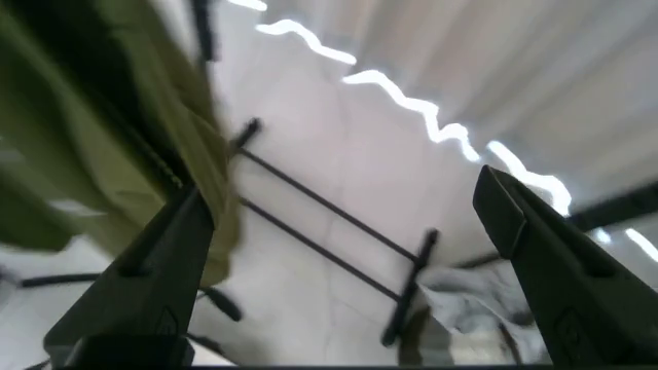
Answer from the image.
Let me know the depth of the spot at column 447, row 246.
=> Around 112.2 cm.
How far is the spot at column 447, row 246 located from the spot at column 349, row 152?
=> Around 46.4 cm.
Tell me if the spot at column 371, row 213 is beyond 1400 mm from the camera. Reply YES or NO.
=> NO.
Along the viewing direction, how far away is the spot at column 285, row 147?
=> Around 112.6 cm.
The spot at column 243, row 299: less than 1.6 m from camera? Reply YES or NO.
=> YES.
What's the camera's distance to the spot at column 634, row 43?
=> Around 82.5 cm.
